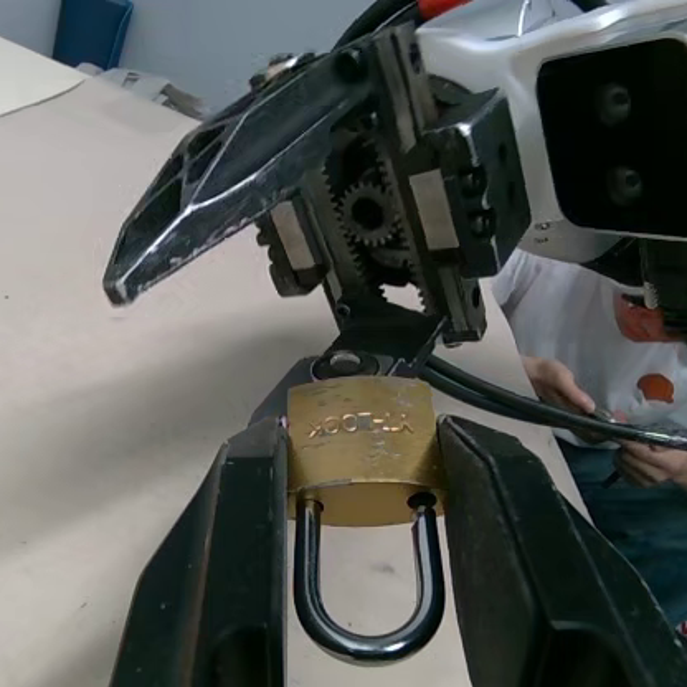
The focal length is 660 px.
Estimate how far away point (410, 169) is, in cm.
13.7
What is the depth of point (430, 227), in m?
0.143
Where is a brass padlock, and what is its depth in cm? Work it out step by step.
Pixel: (364, 446)
Endpoints: (364, 376), (367, 525)
Span in the image = √((367 - 364)² + (525 - 376)²) = 149 px
True span ≈ 2.3 cm
Depth = focal length × true span / span in the image = 660 × 2.3 / 149 = 10.2 cm
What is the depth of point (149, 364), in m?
0.267
